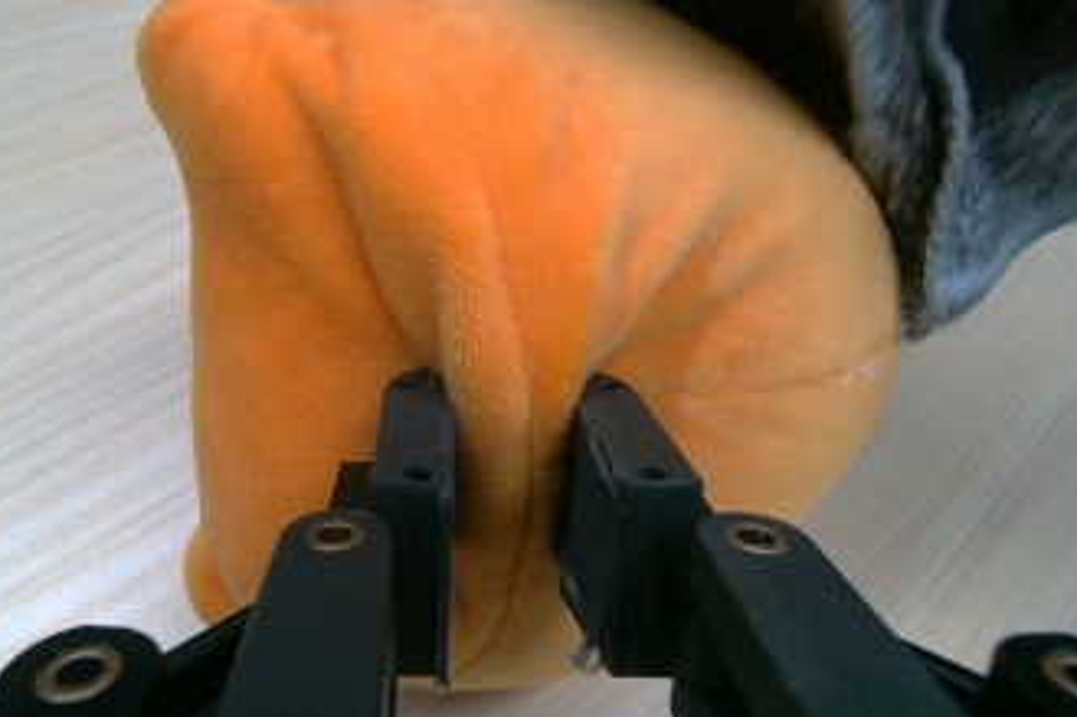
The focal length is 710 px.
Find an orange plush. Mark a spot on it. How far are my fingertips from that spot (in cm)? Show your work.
Where the fingertips would meet: pixel (502, 440), depth ≈ 11.4 cm
Orange plush: pixel (522, 201), depth ≈ 10.3 cm
Forward = object depth - fingertip depth = 10.3 - 11.4 = -1.1 cm
Right of the fingertips ≈ 0.2 cm
Down from the fingertips ≈ -3.5 cm
Total distance = √(forward² + right² + down²) = √((-1.1)² + 0.2² + (-3.5)²) = 3.7 cm
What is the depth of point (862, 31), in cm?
11.5
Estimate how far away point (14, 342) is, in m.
0.202
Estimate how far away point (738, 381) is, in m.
0.100
